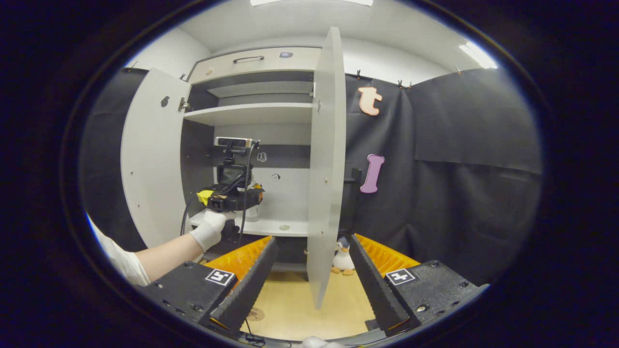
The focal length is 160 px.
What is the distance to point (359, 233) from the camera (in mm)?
1041

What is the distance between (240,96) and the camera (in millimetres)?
624

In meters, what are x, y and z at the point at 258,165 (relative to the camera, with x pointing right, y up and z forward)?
(-0.234, 0.066, 0.696)

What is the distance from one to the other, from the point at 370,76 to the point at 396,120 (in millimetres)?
468

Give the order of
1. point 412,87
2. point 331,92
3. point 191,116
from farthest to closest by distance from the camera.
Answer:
point 412,87 → point 191,116 → point 331,92

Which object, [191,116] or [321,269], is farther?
[191,116]

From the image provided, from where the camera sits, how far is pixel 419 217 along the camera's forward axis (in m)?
0.89

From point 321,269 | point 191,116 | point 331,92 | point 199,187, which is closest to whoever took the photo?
point 331,92

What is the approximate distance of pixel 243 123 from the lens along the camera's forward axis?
62.5 cm

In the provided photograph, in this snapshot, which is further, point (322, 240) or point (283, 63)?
point (283, 63)

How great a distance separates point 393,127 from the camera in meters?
0.96

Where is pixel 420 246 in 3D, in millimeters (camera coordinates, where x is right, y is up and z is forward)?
(843, -589, 815)

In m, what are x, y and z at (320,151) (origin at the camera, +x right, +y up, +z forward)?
(0.024, 0.057, 0.297)

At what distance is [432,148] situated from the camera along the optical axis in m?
0.77

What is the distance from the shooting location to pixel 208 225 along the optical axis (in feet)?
0.84

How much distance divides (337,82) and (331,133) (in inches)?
3.49

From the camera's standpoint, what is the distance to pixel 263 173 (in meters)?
0.70

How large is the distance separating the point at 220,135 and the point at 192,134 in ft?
0.63

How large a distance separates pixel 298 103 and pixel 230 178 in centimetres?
31.9

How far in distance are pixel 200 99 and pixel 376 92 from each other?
3.773ft

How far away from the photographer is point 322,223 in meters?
0.26

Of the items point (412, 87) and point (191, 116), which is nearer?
point (191, 116)

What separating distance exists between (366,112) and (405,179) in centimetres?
60.9
